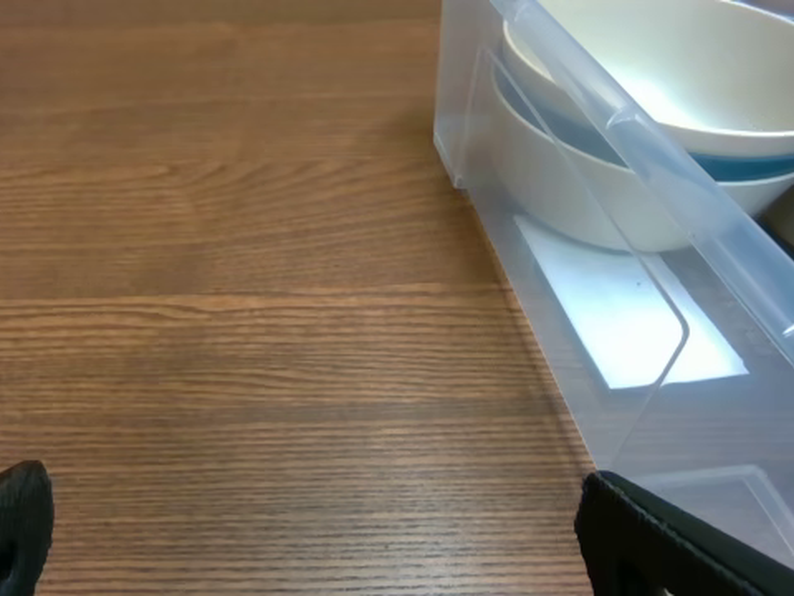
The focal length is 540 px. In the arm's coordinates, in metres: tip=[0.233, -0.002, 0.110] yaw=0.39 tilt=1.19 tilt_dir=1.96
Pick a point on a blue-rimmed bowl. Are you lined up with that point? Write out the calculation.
Blue-rimmed bowl: pixel (731, 73)
Where the gripper would land, going straight down: below the image
Gap right in the image ≈ 0.238 m
Gap up in the image ≈ 0.268 m
Image right, in the arm's axes = (cos(yaw), sin(yaw)) = (cos(0.39), sin(0.39)) = (0.925, 0.380)
Image up, in the arm's axes = (-sin(yaw), cos(yaw)) = (-0.380, 0.925)
Move = gap right * image right + gap up * image up = 0.238 * (0.925, 0.380) + 0.268 * (-0.380, 0.925) = (0.118, 0.338) m
New position = tip + move = (0.233, -0.002) + (0.118, 0.338) = (0.351, 0.336) m
Distance to move = sqrt(0.118^2 + 0.338^2) = 0.358 m
Lined up (within 0.02 m)? 0.358 >= 0.02, so no
